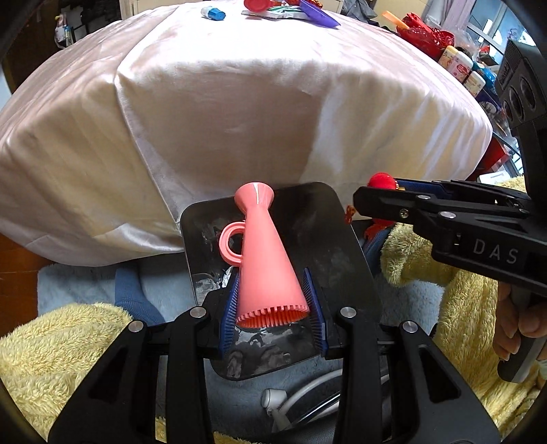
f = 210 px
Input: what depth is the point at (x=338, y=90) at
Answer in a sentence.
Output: The estimated depth of the point at (x=338, y=90) from the camera is 146 millimeters.
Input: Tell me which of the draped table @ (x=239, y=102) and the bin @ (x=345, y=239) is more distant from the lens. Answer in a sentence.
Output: Of the two, the draped table @ (x=239, y=102) and the bin @ (x=345, y=239), the farther is the bin.
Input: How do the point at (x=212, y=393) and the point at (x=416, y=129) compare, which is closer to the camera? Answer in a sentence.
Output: For the point at (x=212, y=393) versus the point at (x=416, y=129), closer to the camera is the point at (x=416, y=129).
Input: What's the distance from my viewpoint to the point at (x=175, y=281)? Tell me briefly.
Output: The point at (x=175, y=281) is at a depth of 384 millimeters.
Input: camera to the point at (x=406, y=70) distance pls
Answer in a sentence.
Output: The distance between the lens and the point at (x=406, y=70) is 173 millimeters.
